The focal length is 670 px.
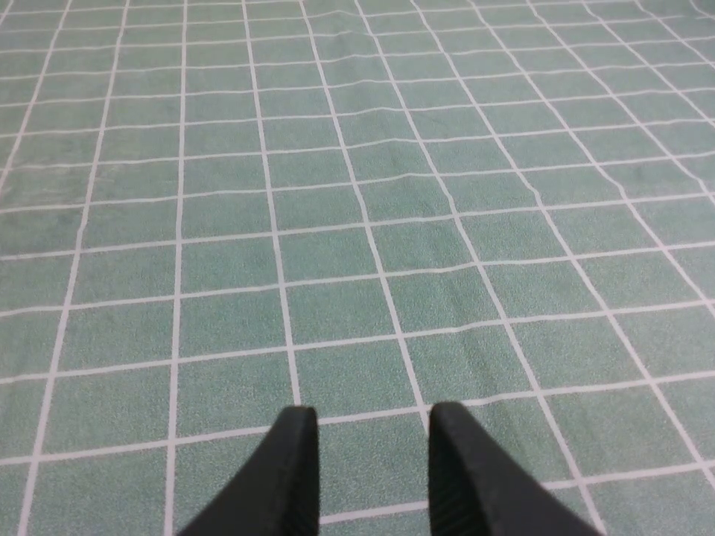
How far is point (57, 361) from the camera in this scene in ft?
0.925

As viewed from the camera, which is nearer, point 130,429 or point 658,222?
point 130,429

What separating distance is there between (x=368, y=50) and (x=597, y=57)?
170 mm

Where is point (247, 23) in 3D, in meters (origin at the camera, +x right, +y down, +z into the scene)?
(-0.089, -0.198, 0.550)

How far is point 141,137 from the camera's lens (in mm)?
418

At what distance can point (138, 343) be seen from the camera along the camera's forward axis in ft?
0.953

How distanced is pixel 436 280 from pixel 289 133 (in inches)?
6.17

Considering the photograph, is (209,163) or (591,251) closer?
(591,251)

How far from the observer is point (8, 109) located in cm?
44.0

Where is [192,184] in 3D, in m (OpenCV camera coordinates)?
(-0.093, -0.047, 0.381)

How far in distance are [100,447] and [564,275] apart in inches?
8.66

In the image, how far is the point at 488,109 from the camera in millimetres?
451

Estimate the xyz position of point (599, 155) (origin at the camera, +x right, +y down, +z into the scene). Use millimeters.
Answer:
(145, -68, 410)

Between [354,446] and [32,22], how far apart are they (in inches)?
18.48

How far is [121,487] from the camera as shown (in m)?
0.240

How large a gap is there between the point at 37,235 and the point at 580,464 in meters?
0.278

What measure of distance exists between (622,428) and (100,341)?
0.714 feet

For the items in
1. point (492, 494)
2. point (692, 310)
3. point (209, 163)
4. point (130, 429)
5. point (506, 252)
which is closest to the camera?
point (492, 494)

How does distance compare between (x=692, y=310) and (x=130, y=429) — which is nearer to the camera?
(x=130, y=429)

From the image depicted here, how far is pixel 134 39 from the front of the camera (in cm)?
52.4

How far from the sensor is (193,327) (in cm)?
29.8

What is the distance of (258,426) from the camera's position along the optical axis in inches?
10.26

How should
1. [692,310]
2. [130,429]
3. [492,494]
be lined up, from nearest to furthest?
[492,494]
[130,429]
[692,310]
